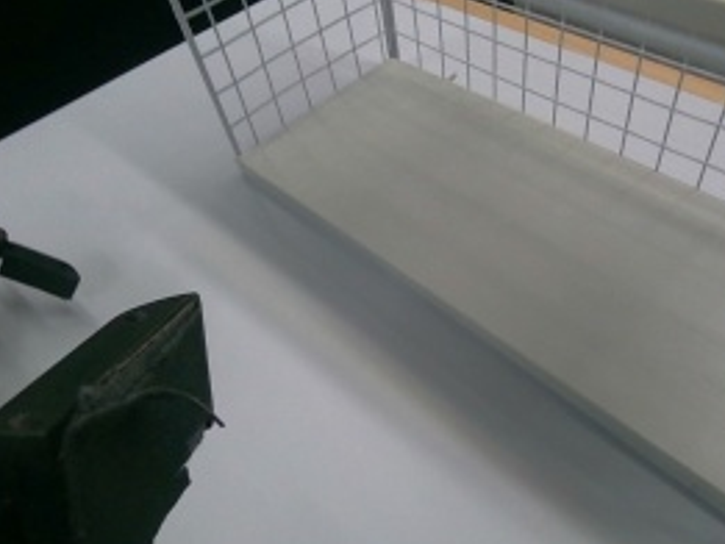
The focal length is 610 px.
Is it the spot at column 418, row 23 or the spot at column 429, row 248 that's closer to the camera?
The nearer one is the spot at column 429, row 248.
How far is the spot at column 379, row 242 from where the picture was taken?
Around 349 mm.
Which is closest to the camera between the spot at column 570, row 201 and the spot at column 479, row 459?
The closer one is the spot at column 479, row 459.
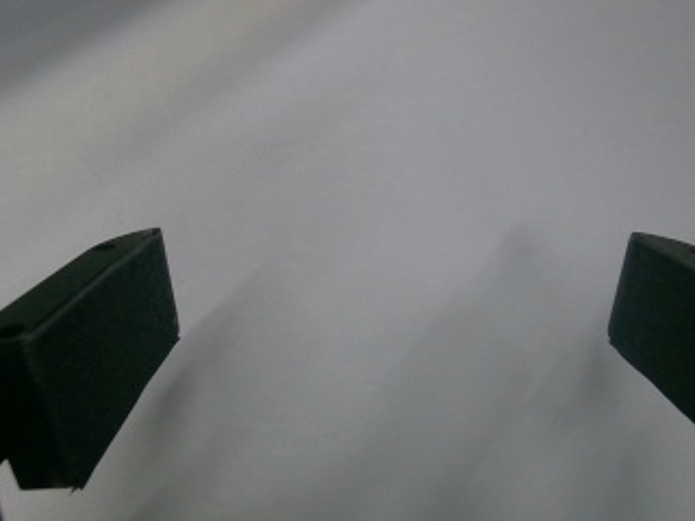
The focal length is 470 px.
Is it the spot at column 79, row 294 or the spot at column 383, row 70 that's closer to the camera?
The nearer one is the spot at column 79, row 294.
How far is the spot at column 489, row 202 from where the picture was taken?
Around 132 mm.
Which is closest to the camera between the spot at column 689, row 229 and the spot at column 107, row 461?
The closer one is the spot at column 107, row 461.
